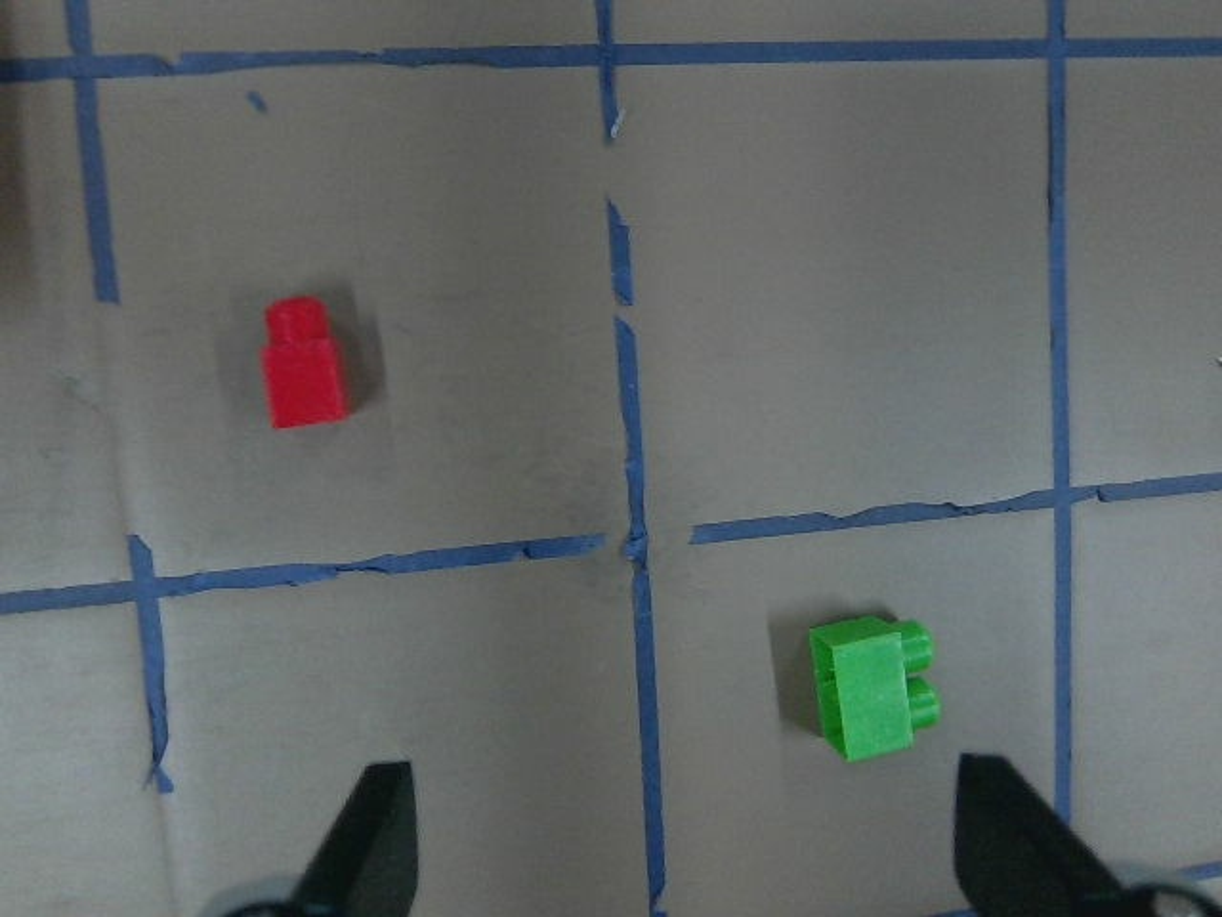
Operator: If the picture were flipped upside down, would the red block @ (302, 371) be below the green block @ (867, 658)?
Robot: yes
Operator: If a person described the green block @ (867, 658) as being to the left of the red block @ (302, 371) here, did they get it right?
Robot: no
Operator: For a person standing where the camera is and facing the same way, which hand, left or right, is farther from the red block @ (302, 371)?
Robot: right
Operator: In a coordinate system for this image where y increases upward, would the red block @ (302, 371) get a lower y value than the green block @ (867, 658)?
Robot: no
